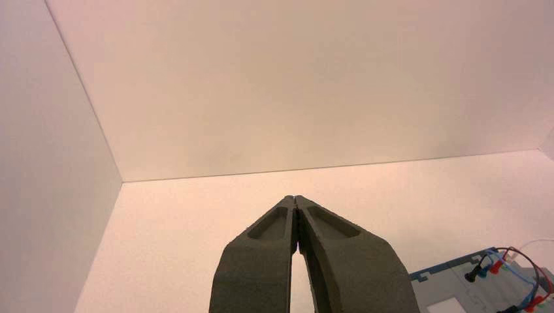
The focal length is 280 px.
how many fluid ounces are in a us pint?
16 fluid ounces
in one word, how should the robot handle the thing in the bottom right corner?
gently
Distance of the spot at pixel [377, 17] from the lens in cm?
The range from the camera to the spot at pixel [377, 17] is 49.2 cm.
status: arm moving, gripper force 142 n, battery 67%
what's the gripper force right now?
the gripper force is 142 n.
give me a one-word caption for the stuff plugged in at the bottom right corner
wiring
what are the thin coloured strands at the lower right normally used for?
making electrical connections
